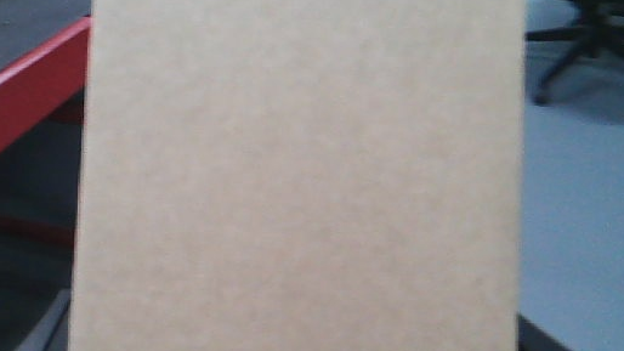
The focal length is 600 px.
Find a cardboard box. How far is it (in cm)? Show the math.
Location: (299, 196)
Opposite edges: (80, 178), (519, 188)
Apparent size = sqrt((519 - 80)^2 + (188 - 178)^2) = 439 px
Physical size ≈ 5.4 cm
Depth = focal length * physical size / apparent size = 600 * 5.4 / 439 = 7.4 cm
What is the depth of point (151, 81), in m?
0.07
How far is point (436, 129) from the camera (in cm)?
7.4
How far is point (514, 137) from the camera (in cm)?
7.2
